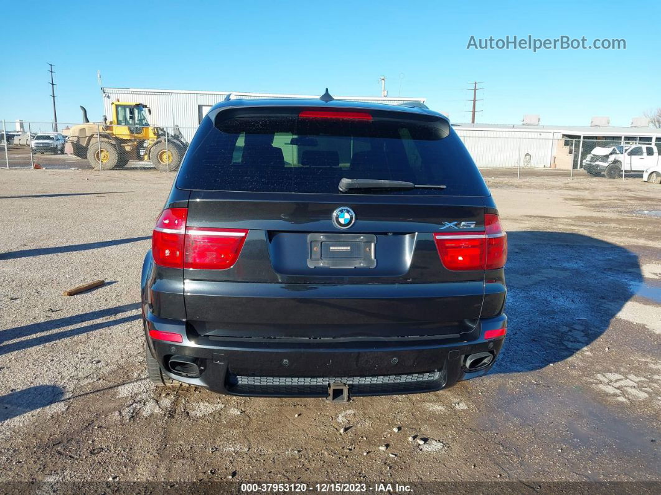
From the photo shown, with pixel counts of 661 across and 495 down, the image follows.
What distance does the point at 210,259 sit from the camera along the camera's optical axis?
8.07 feet

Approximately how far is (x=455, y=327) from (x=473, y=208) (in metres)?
0.63

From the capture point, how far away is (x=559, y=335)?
4551 millimetres

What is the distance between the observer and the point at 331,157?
272 cm

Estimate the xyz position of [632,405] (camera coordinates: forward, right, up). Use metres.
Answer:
(3.38, 2.03, -1.06)

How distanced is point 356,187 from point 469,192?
2.13ft

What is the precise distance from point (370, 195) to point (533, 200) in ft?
52.9

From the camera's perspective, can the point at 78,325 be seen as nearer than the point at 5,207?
Yes

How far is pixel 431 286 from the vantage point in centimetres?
258

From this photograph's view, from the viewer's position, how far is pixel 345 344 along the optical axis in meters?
2.54

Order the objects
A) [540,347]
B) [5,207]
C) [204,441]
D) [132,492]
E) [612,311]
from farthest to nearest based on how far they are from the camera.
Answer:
[5,207]
[612,311]
[540,347]
[204,441]
[132,492]

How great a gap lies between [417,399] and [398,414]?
276 millimetres

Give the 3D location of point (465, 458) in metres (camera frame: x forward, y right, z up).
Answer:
(2.75, 0.74, -1.15)

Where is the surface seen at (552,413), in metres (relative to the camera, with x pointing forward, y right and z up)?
(3.23, 1.42, -1.07)

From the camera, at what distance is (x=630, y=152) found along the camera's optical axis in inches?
1123

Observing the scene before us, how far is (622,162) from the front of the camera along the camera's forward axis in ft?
93.3

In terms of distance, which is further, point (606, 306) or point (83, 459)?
point (606, 306)

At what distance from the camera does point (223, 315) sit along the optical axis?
2471 mm

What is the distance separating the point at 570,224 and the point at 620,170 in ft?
68.8

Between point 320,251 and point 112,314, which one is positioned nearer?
point 320,251

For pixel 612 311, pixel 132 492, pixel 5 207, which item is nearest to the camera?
pixel 132 492

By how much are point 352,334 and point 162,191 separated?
50.6ft

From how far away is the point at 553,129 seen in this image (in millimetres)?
52219
